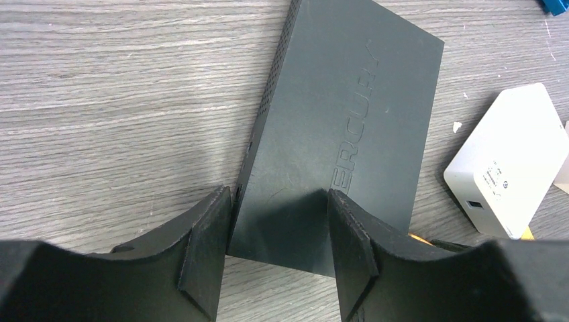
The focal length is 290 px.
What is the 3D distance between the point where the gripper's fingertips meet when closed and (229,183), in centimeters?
3.0

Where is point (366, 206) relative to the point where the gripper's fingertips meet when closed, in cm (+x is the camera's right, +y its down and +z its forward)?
(4.7, 0.6, 0.7)

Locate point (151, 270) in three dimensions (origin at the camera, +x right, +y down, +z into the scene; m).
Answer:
(-0.028, 0.022, 0.060)

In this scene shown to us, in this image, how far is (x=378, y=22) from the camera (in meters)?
0.17

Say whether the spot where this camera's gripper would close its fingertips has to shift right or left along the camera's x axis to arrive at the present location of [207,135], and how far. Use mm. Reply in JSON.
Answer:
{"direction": "left", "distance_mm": 39}

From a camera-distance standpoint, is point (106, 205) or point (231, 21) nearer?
point (106, 205)

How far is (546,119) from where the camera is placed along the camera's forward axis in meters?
0.21

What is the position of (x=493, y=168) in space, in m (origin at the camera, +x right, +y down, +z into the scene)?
(0.138, 0.004, 0.189)

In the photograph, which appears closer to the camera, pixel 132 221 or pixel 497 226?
pixel 132 221

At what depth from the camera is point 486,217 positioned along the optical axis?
19.8cm

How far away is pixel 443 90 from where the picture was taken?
0.22 metres

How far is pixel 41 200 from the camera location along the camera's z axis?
0.426ft

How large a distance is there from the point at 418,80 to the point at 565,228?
21.5cm

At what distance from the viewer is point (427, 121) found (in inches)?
6.85

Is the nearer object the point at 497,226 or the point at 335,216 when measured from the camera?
the point at 335,216

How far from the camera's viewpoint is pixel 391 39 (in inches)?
6.63

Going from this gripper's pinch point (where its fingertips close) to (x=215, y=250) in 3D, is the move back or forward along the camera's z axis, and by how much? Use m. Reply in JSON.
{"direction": "back", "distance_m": 0.034}

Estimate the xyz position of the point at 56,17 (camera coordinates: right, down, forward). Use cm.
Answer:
(-10.8, -6.9, 13.6)

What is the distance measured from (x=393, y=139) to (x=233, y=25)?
0.11 m

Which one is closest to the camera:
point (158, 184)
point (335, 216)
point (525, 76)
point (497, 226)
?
point (335, 216)

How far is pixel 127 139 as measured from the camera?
14.3 centimetres

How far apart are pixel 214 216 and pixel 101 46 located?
10.5cm

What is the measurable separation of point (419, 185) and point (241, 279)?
5.31 inches

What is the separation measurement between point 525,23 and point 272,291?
1.012 ft

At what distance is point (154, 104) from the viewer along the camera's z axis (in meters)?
0.15

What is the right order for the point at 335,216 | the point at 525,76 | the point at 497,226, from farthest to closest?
1. the point at 525,76
2. the point at 497,226
3. the point at 335,216

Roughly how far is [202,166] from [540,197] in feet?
0.78
